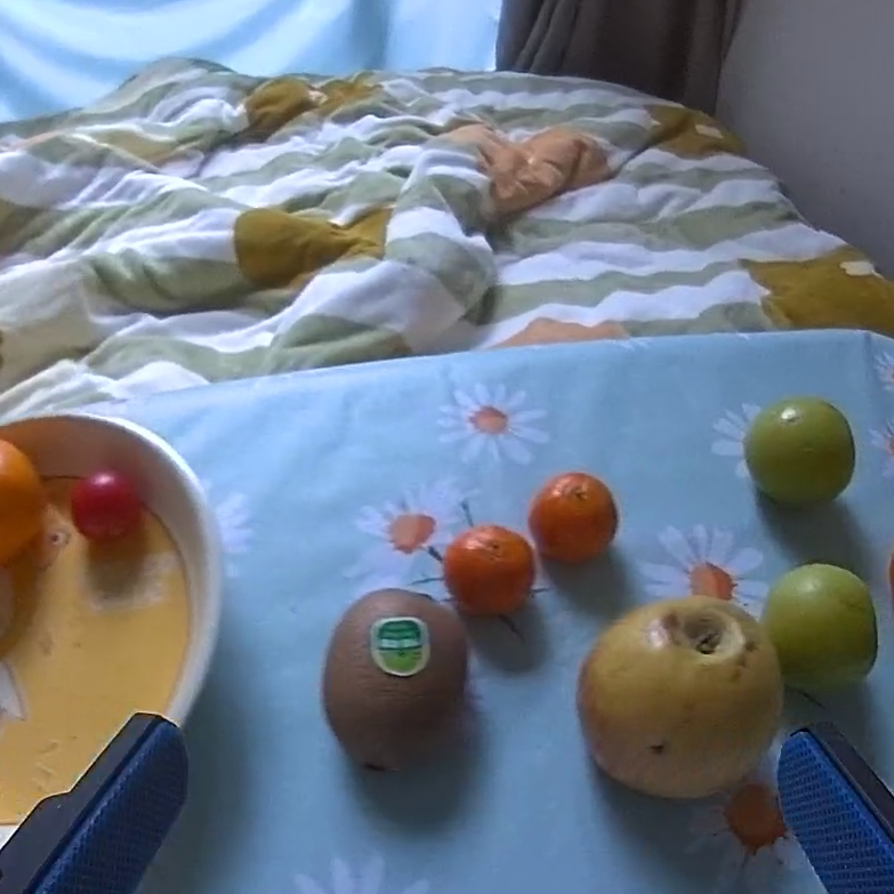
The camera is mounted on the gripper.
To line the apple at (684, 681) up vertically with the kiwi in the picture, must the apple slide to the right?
no
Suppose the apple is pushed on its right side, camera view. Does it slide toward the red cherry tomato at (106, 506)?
yes
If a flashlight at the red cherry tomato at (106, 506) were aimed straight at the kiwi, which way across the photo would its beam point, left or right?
right
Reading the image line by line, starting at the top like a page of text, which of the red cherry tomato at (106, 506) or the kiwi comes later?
the kiwi
